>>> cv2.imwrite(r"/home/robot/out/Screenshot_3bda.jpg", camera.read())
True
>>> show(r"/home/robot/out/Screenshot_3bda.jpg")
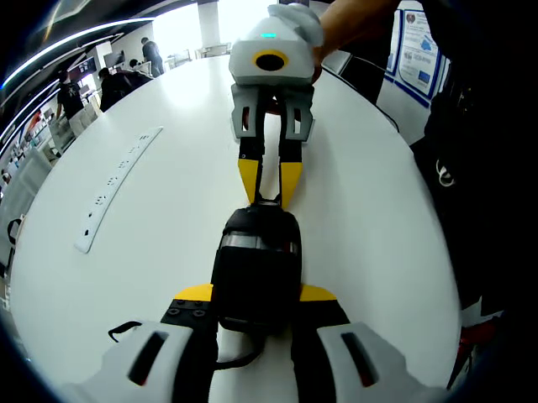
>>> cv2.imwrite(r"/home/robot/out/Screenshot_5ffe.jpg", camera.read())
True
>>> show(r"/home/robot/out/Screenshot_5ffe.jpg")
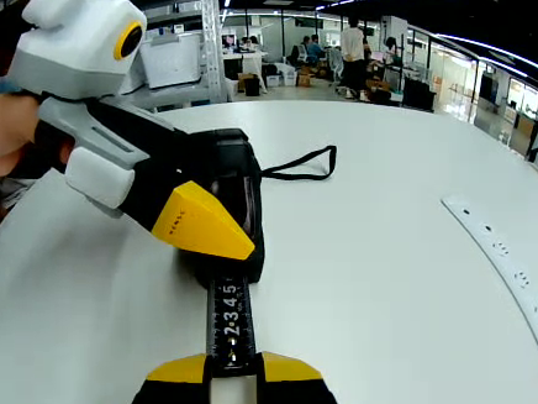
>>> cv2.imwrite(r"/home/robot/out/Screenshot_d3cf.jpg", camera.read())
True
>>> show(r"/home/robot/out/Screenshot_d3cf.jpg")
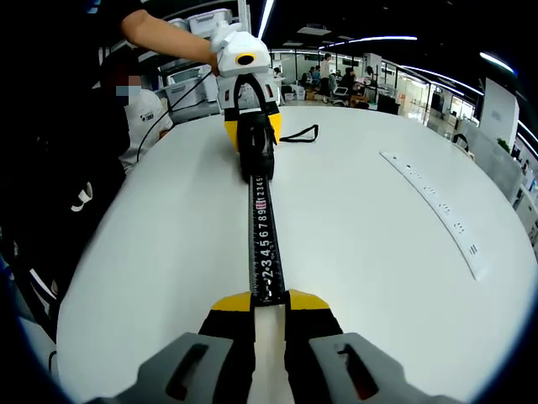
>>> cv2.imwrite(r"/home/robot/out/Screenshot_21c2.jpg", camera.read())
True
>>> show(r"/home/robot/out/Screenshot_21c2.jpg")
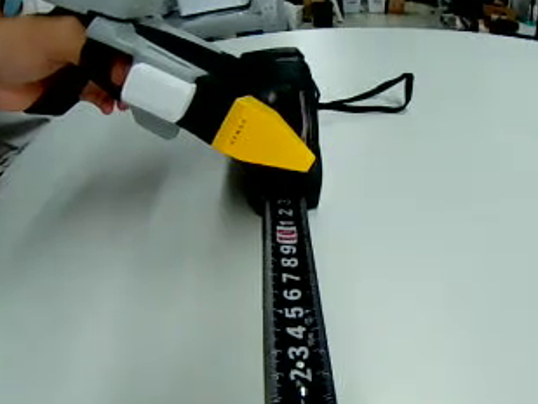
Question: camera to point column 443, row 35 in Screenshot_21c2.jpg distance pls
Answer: 22.2 inches

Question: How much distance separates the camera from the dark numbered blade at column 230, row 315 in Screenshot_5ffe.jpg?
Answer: 4.9 inches

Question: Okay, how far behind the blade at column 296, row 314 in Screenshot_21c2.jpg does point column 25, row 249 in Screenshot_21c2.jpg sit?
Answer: 3.3 inches

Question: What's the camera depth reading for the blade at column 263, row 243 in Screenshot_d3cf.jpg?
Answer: 5.9 inches

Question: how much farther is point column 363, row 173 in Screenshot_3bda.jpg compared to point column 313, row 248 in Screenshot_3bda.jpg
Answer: 2.5 inches

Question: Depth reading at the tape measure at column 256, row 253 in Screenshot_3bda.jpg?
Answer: 3.3 inches

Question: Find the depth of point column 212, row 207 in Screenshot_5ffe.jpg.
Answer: 4.6 inches

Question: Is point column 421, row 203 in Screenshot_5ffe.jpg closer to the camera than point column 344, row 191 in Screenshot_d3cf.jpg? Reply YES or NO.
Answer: NO

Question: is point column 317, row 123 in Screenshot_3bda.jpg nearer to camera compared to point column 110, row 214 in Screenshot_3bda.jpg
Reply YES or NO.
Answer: NO

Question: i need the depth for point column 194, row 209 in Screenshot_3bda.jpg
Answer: 7.7 inches

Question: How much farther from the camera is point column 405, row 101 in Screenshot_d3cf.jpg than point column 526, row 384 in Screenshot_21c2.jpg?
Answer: 131.2 inches

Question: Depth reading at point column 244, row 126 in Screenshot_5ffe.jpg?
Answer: 16.9 inches

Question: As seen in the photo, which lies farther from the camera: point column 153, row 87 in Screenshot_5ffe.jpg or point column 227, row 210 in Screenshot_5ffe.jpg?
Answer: point column 153, row 87 in Screenshot_5ffe.jpg

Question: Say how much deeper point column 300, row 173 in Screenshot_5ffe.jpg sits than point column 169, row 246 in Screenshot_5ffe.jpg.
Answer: 3.9 inches

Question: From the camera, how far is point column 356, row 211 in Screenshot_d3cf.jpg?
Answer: 7.5 inches

